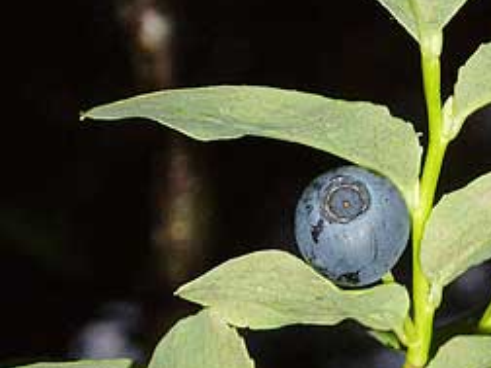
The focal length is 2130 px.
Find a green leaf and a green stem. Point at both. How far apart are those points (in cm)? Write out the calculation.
Green leaf: at (283, 123), depth ≈ 13.4 cm
Green stem: at (417, 234), depth ≈ 13.9 cm
Gap across the image ≈ 1.1 cm
Depth gap = 13.9 - 13.4 = 0.5 cm
Straight-line distance = √(gap across the image² + depth gap²) = √(1.1² + 0.5²) = 1.2 cm
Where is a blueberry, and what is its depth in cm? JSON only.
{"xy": [351, 224], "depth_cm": 15.0}
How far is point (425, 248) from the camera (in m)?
0.137
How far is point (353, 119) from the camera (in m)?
0.135
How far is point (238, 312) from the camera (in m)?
0.139
